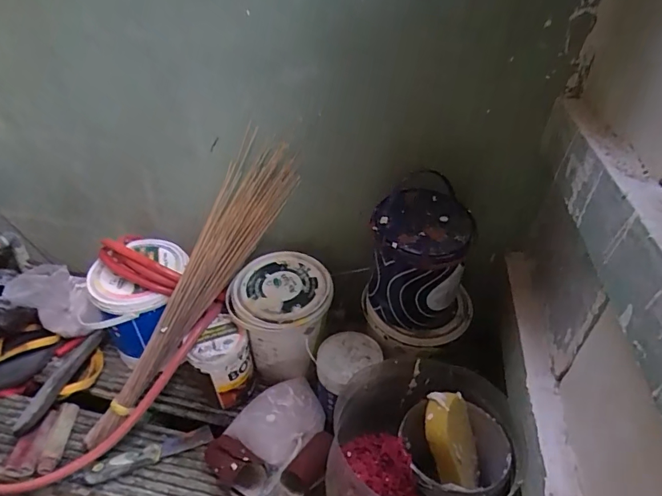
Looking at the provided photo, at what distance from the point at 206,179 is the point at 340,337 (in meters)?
0.38

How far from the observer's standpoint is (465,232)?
0.64 meters

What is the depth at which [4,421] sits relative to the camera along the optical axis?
0.78 metres

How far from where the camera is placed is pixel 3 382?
2.723 ft

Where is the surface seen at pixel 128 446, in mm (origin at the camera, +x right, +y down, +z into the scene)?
(-340, 332, 755)

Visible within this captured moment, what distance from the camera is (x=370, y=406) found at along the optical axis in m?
0.72

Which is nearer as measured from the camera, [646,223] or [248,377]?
[646,223]

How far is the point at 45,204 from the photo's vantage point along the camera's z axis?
3.061 ft

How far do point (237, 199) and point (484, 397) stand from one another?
0.47 m

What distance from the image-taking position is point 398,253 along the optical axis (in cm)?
62.2

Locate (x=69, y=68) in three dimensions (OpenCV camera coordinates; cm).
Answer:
(-43.7, -30.0, 75.4)

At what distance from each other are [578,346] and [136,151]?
75.4 cm

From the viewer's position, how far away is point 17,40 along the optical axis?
29.62 inches

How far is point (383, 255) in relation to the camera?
64.9 centimetres

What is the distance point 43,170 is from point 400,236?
0.72 m

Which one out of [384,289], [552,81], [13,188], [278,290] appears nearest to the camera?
[552,81]

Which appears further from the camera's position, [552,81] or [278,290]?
[278,290]

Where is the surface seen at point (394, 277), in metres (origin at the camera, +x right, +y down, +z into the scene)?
(0.093, 0.043, 0.660)

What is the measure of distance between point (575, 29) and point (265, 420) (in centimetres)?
70.4

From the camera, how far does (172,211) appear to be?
897mm

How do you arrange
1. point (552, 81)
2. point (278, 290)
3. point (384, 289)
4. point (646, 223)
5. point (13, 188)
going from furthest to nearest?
point (13, 188) → point (278, 290) → point (384, 289) → point (552, 81) → point (646, 223)

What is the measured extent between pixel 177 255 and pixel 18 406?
0.38 meters
